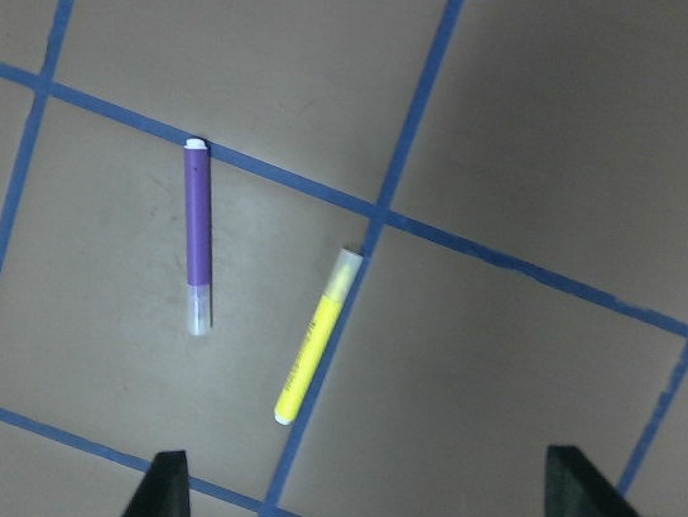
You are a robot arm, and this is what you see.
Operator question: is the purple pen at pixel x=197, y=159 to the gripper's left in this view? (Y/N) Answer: Y
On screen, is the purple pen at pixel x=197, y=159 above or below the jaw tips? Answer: above
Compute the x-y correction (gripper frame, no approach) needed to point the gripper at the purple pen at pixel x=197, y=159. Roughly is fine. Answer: 4 inches left, then 4 inches up
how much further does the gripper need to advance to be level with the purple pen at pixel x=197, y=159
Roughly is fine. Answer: roughly 9 inches
